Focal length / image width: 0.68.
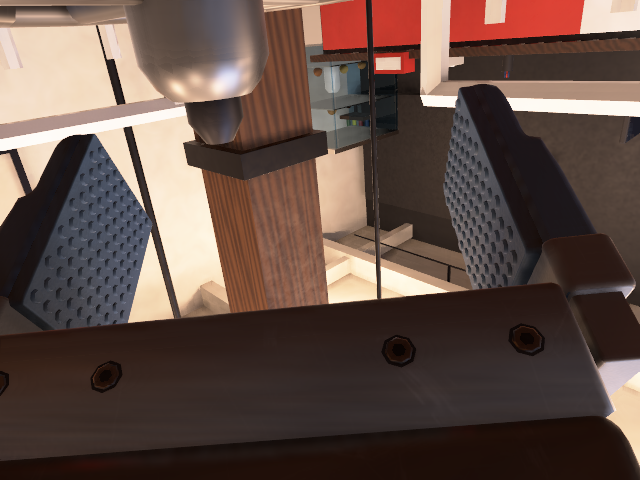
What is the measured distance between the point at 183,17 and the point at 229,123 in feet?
0.119

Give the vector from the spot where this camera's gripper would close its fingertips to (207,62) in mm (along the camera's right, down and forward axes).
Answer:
(-23, -31, 3)

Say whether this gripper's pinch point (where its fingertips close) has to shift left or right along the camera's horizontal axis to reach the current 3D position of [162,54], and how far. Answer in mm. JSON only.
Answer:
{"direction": "left", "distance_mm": 37}

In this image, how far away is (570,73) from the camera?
4688 millimetres

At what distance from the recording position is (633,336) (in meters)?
0.068

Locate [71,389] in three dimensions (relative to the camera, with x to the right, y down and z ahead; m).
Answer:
(-0.037, 0.022, 0.065)

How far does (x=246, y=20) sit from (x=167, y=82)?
0.102ft

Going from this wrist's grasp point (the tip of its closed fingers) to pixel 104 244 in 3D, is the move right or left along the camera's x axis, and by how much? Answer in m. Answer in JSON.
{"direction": "left", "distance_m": 0.046}

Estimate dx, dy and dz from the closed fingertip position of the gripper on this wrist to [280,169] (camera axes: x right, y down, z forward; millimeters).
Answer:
(-151, -265, 1677)

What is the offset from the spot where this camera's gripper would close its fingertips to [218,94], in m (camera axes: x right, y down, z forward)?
(-0.022, -0.025, 0.013)

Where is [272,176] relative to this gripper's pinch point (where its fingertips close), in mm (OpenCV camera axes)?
(-181, -234, 1658)

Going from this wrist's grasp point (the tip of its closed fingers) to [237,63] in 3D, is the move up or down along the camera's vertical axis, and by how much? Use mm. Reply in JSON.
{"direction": "up", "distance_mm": 32}

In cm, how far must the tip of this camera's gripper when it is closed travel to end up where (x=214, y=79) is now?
3.6

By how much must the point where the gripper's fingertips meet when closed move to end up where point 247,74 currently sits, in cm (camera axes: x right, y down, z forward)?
(-1.3, -3.1, 1.4)

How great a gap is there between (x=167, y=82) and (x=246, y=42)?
0.028m

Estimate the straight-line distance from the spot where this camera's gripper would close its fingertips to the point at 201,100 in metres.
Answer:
0.039

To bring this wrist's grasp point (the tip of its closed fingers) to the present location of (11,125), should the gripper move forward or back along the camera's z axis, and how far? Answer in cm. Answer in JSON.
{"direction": "forward", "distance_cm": 44.7}

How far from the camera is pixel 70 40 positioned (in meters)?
4.058

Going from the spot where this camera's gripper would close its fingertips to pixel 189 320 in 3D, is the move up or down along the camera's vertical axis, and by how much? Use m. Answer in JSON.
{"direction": "down", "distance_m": 0.035}

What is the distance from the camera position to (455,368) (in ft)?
0.199
